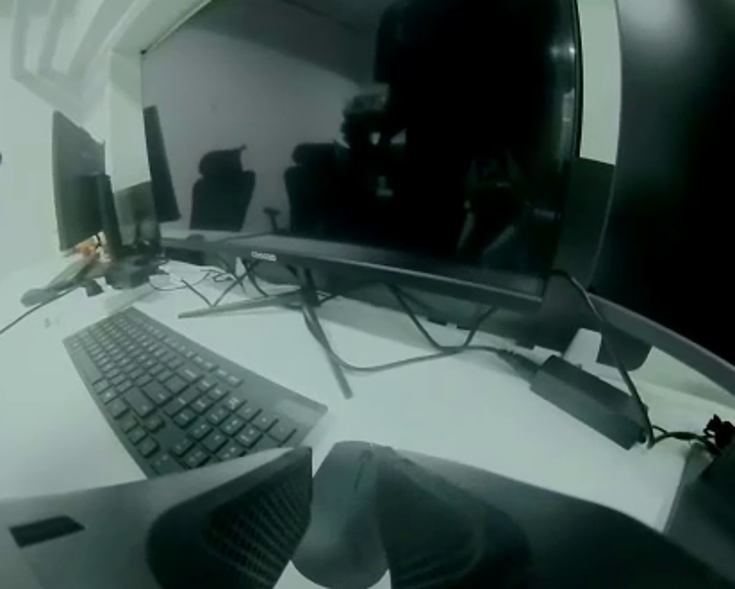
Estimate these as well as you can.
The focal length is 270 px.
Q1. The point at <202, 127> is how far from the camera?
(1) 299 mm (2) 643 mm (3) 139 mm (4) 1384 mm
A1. 1

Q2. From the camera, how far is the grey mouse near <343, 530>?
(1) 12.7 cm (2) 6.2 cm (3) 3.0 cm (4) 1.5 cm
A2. 1

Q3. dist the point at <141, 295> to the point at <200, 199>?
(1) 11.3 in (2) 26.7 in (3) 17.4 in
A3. 1

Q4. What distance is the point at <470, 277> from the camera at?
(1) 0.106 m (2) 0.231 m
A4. 2

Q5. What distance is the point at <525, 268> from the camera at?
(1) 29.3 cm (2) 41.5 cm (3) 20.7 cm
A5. 3

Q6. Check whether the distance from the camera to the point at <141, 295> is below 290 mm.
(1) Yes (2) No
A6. 2

